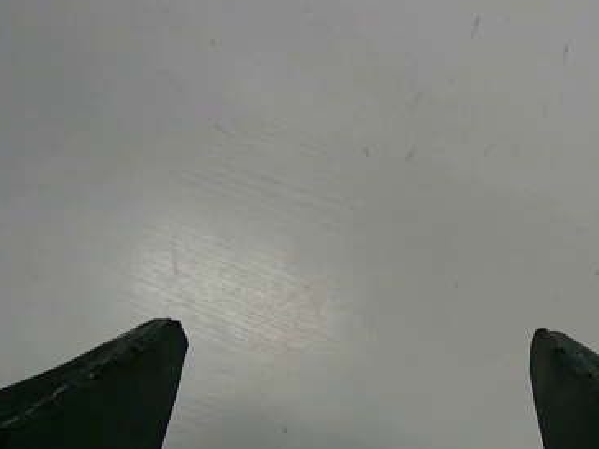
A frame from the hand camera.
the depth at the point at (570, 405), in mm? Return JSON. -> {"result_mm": 112}
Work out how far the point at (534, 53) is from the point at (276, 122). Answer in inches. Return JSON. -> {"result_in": 7}
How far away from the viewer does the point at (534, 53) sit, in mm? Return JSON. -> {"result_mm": 416}
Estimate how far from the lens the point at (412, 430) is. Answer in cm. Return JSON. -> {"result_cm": 36}
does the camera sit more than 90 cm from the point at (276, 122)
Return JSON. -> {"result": false}
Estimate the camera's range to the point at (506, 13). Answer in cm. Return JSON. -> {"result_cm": 42}
